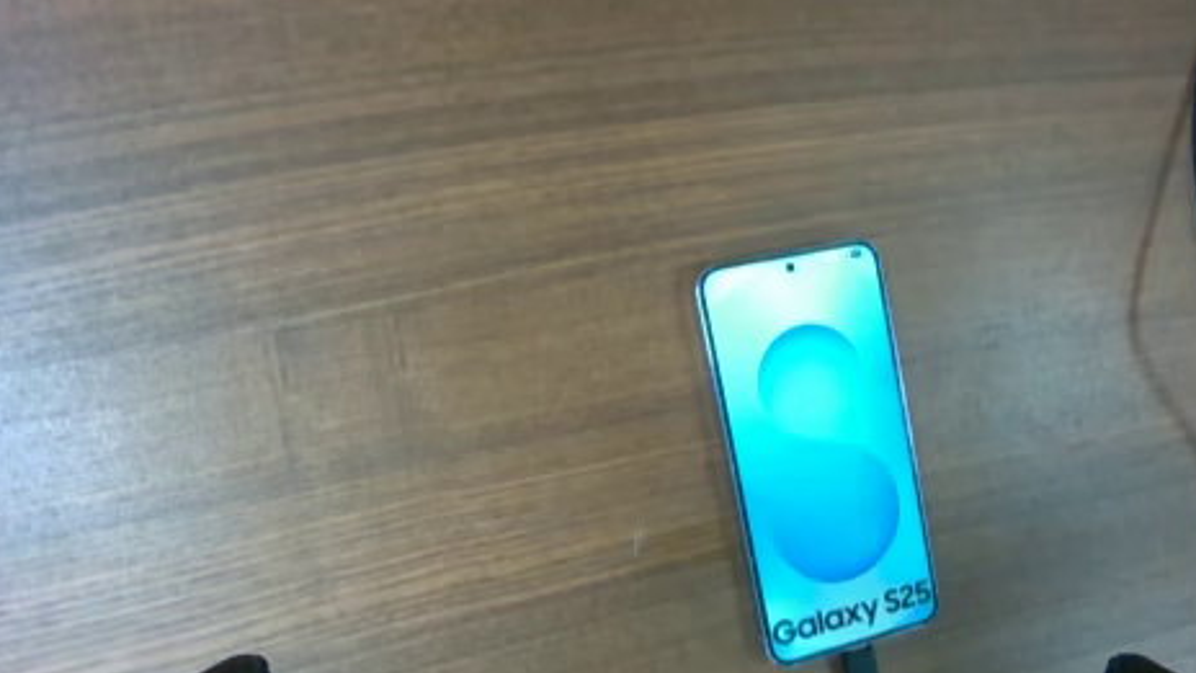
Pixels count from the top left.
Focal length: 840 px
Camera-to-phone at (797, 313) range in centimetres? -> about 30.0 cm
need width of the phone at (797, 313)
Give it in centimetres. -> about 6.9 cm
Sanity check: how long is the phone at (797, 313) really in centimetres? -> about 14.6 cm
